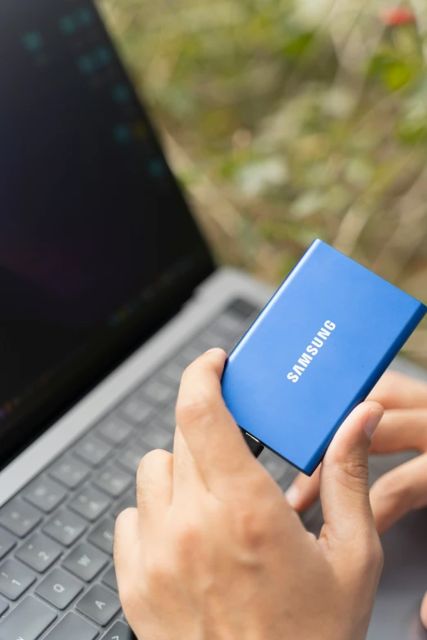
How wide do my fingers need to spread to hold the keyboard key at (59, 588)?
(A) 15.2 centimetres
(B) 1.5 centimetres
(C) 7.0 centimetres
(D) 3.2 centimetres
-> B
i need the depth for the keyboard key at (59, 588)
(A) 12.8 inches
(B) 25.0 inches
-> A
